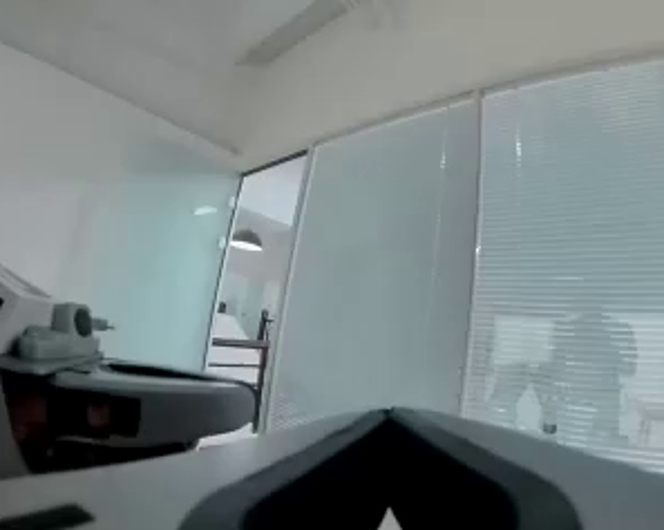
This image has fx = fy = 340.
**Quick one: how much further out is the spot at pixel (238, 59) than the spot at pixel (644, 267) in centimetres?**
The range offset of the spot at pixel (238, 59) beyond the spot at pixel (644, 267) is 194 centimeters.

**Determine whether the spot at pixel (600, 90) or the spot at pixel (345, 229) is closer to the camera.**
The spot at pixel (600, 90) and the spot at pixel (345, 229) differ in depth, and the closer of them is the spot at pixel (600, 90).

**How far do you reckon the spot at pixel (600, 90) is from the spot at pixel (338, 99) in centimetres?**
The distance of the spot at pixel (600, 90) from the spot at pixel (338, 99) is about 150 centimeters.

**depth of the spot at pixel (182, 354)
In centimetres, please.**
Along the camera's viewing axis, the spot at pixel (182, 354) is 242 centimeters out.

